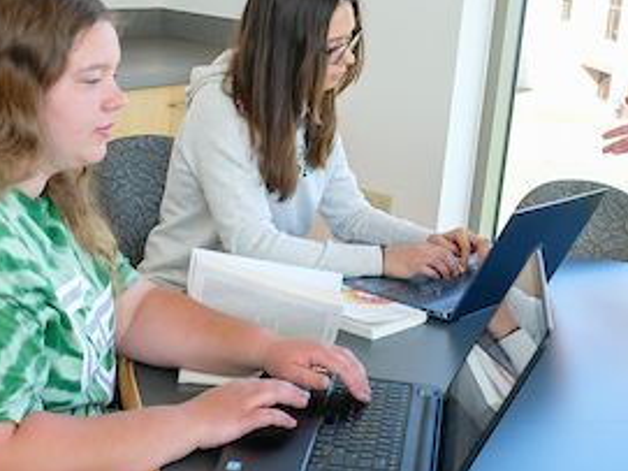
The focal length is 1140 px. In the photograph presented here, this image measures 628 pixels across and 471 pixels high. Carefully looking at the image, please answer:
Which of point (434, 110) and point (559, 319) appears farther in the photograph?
point (434, 110)

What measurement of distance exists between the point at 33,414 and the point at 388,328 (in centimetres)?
61

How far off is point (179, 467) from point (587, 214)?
3.06 ft

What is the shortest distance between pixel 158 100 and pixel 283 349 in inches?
74.1

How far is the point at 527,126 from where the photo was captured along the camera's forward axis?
3571mm

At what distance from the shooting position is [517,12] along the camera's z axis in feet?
11.4

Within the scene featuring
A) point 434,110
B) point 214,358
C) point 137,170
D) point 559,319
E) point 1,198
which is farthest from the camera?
point 434,110

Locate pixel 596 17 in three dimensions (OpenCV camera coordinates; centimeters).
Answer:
(84, -65, 336)

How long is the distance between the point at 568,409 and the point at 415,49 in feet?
6.87

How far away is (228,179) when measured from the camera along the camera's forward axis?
1975 mm

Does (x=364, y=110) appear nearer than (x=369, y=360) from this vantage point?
No

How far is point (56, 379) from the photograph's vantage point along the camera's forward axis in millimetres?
1273

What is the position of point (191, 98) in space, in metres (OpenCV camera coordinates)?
(-0.22, -0.25, 2.09)

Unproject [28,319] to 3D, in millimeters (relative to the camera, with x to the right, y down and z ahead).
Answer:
(-287, 85, 1180)

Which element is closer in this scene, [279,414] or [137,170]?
[279,414]

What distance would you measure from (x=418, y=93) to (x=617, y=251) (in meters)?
1.21

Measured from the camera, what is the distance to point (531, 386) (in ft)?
4.94

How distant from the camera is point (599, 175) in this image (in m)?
3.46

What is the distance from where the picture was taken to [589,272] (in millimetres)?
2102

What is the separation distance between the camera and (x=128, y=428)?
1.19m

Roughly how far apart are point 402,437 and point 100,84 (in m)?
0.54

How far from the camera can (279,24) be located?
6.63ft

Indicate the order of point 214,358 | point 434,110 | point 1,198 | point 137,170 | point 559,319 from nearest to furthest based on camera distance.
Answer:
point 1,198 < point 214,358 < point 559,319 < point 137,170 < point 434,110
